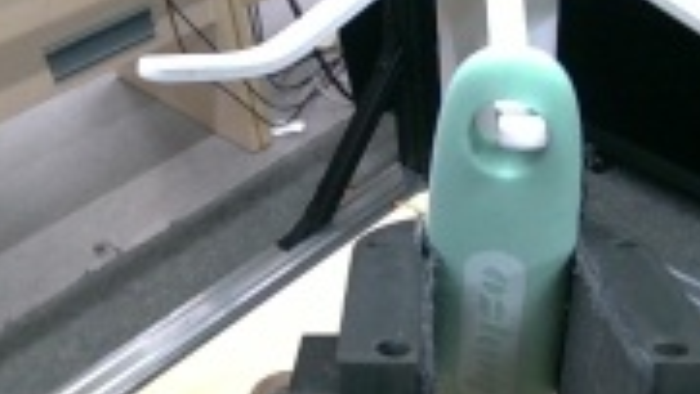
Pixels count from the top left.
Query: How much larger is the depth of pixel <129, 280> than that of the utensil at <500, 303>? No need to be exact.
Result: 1.6 m.
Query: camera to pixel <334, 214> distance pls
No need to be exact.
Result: 1.8 m.
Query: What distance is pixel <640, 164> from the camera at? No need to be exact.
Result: 1.6 m.
